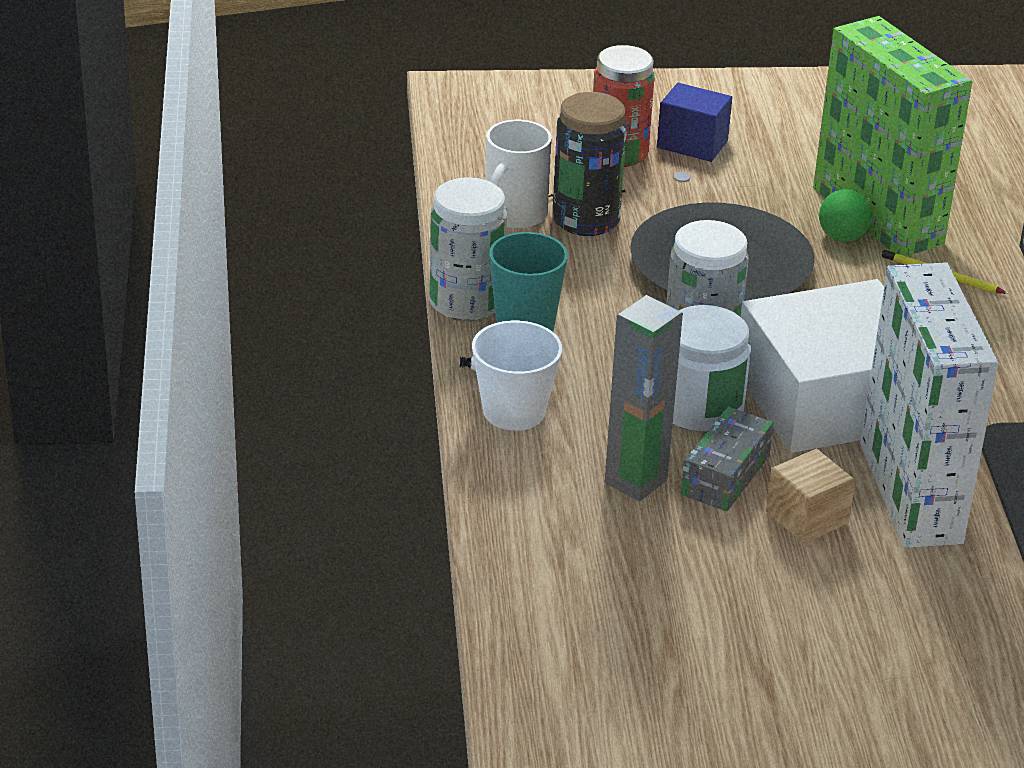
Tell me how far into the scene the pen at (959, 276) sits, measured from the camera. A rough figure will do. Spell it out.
eight feet
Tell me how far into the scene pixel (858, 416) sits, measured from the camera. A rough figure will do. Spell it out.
seven feet
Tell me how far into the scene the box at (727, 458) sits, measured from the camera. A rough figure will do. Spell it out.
seven feet
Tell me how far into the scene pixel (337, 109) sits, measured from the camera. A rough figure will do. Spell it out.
fifteen feet
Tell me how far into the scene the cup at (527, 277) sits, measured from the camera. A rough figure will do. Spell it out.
eight feet
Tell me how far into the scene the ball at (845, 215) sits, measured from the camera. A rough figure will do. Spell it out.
eight feet
